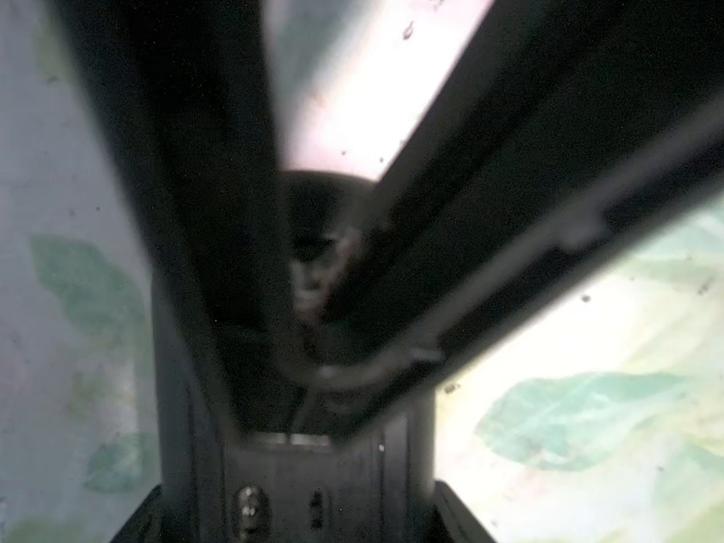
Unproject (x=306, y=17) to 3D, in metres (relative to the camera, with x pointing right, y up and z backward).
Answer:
(-0.013, 0.054, -0.089)

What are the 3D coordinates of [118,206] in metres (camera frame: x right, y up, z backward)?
(-0.057, 0.014, -0.084)

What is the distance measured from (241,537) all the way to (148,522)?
1.8 cm

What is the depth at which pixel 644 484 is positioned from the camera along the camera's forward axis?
110 millimetres

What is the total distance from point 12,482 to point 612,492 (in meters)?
0.149

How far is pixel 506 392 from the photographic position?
103mm

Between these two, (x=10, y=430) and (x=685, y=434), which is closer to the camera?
(x=10, y=430)

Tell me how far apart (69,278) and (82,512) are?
55mm

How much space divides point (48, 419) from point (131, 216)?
0.168 ft

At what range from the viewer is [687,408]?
109 millimetres

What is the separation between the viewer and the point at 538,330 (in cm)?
10.2

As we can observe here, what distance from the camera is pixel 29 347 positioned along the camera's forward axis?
0.276ft

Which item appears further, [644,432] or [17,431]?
[644,432]

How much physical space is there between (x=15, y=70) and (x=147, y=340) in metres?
0.065

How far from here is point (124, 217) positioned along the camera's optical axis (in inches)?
3.33

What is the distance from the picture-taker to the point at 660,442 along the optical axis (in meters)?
0.109

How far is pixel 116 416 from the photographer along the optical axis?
89 mm

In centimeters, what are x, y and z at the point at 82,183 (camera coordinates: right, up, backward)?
(-6.5, 1.9, -8.2)

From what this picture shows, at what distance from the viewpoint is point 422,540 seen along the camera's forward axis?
74 mm

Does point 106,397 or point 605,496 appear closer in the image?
point 106,397

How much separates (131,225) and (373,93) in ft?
0.207
